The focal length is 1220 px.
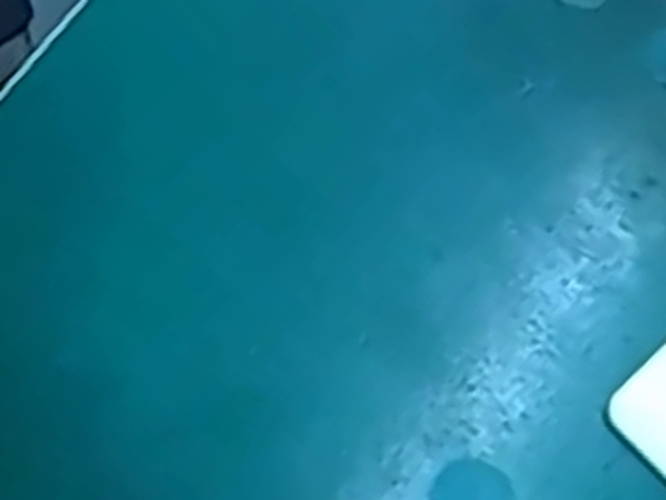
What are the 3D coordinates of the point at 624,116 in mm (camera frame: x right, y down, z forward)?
(56, -26, 232)

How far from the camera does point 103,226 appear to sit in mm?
225

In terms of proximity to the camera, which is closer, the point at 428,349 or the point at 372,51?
the point at 428,349

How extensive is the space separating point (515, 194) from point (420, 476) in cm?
5.6

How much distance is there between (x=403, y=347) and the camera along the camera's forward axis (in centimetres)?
21.4

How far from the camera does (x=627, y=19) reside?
239 mm

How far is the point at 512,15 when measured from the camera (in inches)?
9.44

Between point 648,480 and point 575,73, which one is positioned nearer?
point 648,480

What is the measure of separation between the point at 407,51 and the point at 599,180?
0.045 metres

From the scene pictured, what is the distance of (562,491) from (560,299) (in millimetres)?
35

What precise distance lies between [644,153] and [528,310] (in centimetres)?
4.0

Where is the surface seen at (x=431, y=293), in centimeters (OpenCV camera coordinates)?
(1.8, 0.8, 21.7)

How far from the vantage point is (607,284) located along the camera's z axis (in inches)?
8.65

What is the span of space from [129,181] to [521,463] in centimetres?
8.8

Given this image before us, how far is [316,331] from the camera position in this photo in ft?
0.706

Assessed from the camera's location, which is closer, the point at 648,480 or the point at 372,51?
the point at 648,480

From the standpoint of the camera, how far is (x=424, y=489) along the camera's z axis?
0.205 meters

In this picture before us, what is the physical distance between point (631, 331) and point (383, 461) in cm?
5.1

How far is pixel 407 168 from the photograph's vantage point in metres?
0.227

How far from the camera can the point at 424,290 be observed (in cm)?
21.7

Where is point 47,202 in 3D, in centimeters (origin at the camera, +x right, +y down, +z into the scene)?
(-5.2, -0.9, 22.7)
